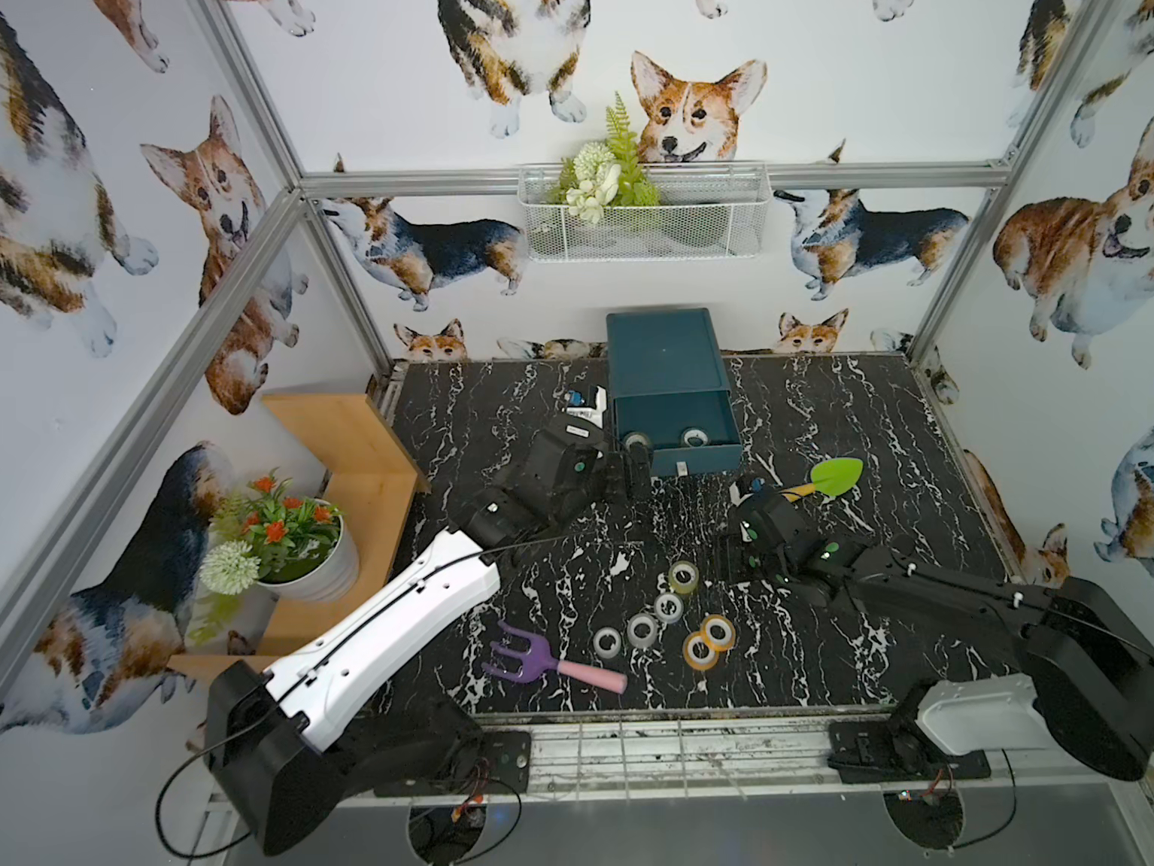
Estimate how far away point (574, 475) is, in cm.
56.0
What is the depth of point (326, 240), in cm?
100.2
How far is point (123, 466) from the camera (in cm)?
57.3
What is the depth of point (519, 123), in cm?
89.3
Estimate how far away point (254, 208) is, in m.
0.845
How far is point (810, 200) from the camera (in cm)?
100.9
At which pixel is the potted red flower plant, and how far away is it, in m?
(305, 551), 0.781 m
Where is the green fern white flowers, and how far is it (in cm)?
(598, 177), 80.9 cm
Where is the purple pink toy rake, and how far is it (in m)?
(534, 662), 0.838 m
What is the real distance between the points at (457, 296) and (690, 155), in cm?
53.3
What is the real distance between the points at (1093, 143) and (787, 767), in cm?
98.4
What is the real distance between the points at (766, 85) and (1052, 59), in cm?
42.0
